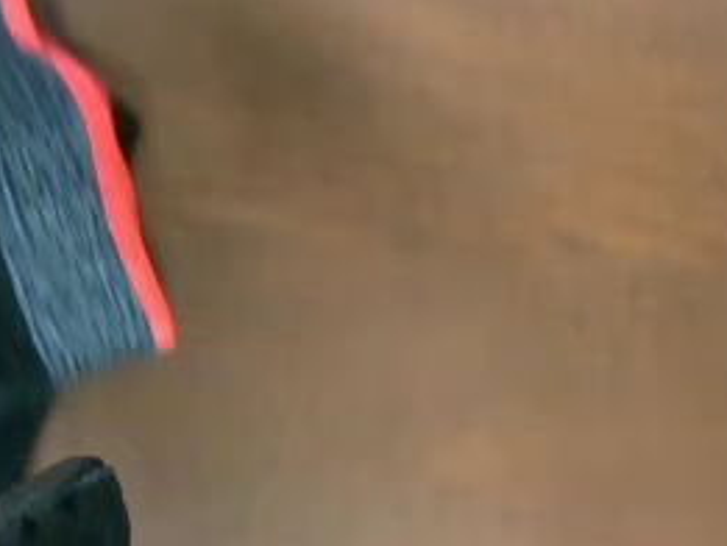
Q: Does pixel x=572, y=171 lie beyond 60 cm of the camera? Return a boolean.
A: False
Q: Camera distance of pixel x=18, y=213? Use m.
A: I'd say 0.329 m.
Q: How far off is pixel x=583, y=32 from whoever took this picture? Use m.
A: Roughly 0.495 m.
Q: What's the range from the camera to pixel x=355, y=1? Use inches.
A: Pixel x=355, y=1 sits about 18.5 in away.
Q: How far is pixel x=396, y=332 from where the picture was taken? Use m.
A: Looks like 0.427 m.
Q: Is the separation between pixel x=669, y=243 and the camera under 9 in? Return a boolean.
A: False
